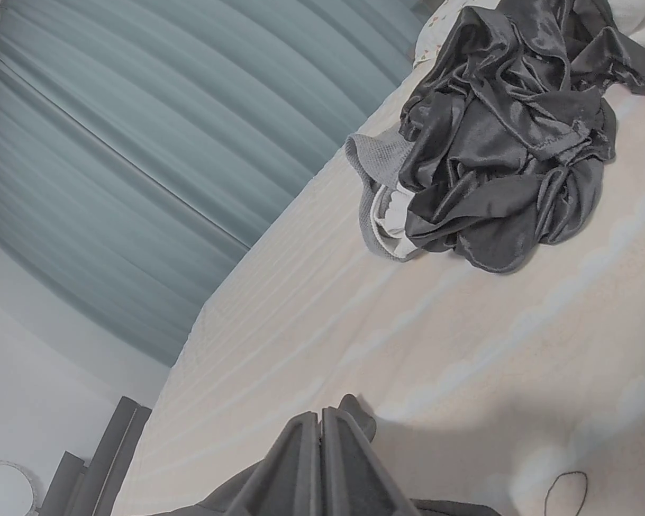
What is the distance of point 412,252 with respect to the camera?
10.94 inches

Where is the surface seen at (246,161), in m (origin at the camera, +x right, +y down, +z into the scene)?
(-0.402, -0.519, 1.402)

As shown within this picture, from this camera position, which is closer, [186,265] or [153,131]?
[153,131]

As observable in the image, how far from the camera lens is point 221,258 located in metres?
1.700

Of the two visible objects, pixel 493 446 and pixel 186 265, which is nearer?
pixel 493 446

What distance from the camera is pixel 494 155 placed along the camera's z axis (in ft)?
0.582

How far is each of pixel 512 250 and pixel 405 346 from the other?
0.368 feet

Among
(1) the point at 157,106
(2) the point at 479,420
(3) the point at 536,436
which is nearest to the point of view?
(3) the point at 536,436

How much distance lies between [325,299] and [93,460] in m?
2.448

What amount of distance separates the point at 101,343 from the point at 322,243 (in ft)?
8.408

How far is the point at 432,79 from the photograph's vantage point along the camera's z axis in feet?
0.808

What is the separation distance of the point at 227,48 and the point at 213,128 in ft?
1.358

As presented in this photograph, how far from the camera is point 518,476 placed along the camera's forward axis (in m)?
0.096

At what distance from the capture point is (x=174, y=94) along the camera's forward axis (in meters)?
1.201

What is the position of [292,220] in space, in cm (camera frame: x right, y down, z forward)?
(-10.3, -13.0, 94.0)

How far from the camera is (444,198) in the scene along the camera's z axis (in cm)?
18.9

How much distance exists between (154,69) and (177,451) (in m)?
1.648

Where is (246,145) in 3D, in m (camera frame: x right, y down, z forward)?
(-0.394, -0.593, 1.360)

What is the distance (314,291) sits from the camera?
1.401 ft

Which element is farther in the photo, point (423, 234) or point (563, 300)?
point (423, 234)

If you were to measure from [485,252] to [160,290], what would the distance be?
6.992 feet

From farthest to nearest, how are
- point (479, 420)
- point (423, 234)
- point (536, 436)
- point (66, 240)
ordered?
point (66, 240), point (423, 234), point (479, 420), point (536, 436)

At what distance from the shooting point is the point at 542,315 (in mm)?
141
